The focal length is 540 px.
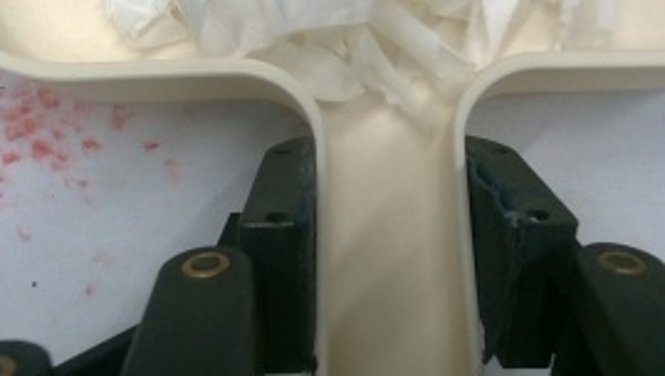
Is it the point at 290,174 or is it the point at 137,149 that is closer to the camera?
the point at 290,174

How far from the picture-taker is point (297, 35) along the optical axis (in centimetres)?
10.3

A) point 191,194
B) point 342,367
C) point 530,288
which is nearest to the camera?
point 530,288

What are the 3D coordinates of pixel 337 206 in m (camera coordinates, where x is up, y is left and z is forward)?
(-0.004, -0.001, 0.103)

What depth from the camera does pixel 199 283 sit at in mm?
67

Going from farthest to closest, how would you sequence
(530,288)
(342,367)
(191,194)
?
(191,194) → (342,367) → (530,288)

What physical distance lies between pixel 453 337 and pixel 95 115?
0.089m

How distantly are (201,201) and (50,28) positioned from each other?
0.148 feet

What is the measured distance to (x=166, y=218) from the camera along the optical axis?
116 mm

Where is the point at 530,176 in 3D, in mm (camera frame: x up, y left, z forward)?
(2, -31, 83)

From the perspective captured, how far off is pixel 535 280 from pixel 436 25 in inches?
2.18

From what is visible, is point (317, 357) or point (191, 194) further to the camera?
point (191, 194)

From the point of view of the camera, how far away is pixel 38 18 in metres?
0.112

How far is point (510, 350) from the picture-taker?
0.076 meters

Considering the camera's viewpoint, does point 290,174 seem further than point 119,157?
No

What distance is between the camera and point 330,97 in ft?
0.343

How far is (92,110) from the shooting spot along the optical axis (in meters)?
0.121

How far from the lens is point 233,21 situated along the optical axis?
105mm

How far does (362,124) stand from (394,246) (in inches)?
0.96

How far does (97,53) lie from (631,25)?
0.354 feet

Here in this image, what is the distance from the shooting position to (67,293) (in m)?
0.114

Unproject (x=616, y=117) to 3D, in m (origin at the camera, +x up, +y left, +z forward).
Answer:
(0.015, -0.062, 0.114)
